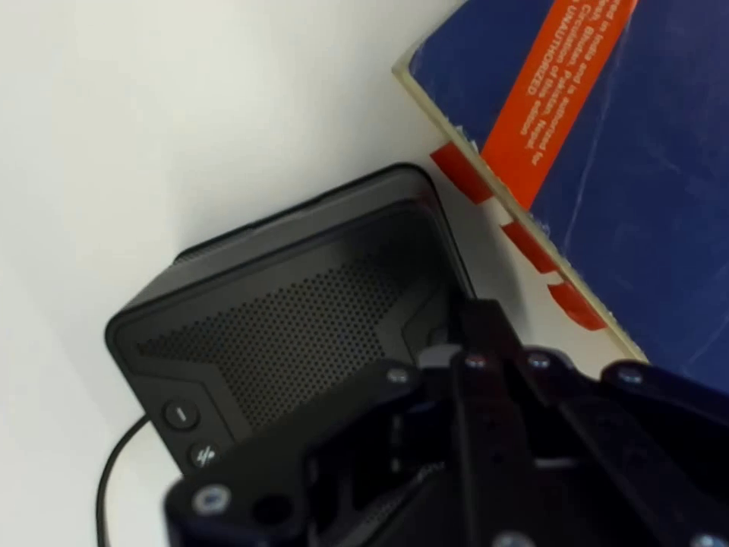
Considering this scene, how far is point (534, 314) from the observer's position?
0.801ft

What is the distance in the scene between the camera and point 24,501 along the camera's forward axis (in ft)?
0.954

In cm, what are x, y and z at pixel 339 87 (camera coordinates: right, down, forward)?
(-1.0, -7.3, 21.9)

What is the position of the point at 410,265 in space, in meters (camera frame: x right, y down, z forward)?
(0.014, -0.002, 0.172)

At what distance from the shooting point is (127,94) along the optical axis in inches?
8.85

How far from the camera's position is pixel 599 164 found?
0.605 ft

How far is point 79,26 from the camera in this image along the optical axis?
219mm

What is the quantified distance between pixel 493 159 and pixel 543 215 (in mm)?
26

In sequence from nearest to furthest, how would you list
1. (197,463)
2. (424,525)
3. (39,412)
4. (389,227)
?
(424,525) → (389,227) → (197,463) → (39,412)

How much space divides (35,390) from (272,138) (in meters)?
0.169

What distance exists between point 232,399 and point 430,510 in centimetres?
11.6

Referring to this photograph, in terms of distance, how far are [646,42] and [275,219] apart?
146 millimetres

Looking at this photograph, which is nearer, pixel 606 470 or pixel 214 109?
pixel 606 470

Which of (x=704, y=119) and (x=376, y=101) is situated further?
(x=376, y=101)

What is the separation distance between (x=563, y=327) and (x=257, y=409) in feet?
0.453

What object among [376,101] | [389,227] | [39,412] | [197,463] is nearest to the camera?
[389,227]

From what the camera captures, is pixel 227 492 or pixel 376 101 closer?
pixel 227 492

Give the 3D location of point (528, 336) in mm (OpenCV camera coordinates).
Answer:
(74, 29, 249)

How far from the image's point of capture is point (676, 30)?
0.173m

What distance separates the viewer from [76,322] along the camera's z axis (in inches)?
10.10

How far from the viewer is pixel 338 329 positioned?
0.592 feet

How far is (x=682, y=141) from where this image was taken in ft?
0.596

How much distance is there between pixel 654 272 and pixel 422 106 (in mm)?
100
